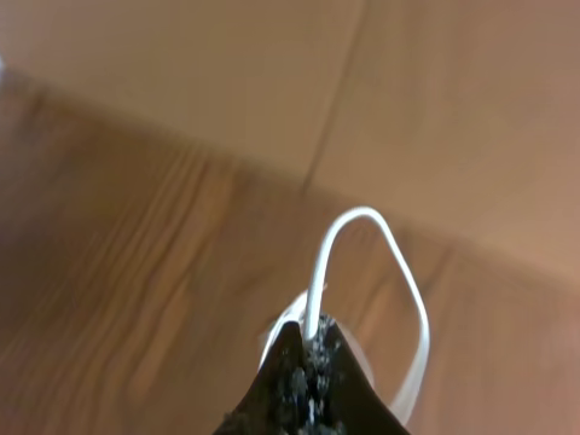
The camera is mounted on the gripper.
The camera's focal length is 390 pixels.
In terms of distance to the camera, which is greater: point x=162, y=279 or point x=451, y=247?
=> point x=451, y=247
In terms of distance to the camera, which is greater: point x=388, y=299 or point x=42, y=74?
=> point x=42, y=74
What's the camera's distance to point x=134, y=225?
=> ~40.8 centimeters
Checking: how far is point x=487, y=329 from my camera right now?
=> ~40.0 centimeters
What's the distance to point x=390, y=138 from the camera position?
=> ~36.5 centimeters
